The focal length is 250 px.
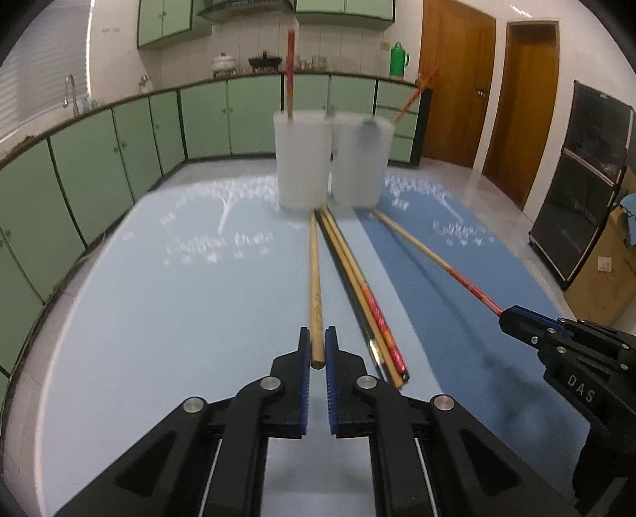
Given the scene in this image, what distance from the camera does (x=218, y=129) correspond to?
1.848 m

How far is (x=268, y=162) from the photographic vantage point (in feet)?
6.438

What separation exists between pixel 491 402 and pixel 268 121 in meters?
2.163

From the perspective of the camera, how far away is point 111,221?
1.142 meters

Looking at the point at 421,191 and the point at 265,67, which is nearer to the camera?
the point at 421,191

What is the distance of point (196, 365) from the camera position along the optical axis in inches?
6.22

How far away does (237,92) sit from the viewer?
5.375 ft

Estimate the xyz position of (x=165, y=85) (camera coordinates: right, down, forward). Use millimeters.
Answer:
(-1668, -1947, 1881)

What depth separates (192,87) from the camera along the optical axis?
156.6 centimetres

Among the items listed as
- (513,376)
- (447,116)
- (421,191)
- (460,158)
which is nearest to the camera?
(513,376)

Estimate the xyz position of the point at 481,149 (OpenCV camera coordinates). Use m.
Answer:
(1.892, -1.278, 2.242)

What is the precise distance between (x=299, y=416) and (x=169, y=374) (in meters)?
0.144

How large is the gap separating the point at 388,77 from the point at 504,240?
146.9 centimetres

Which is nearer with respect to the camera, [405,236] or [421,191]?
[405,236]

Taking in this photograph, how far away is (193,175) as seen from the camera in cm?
179.2

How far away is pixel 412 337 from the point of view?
0.614ft

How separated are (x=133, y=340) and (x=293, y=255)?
0.180m

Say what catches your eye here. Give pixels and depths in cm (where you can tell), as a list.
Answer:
- plain wooden chopstick (315, 278)
- light blue mat (173, 318): 18.8 cm
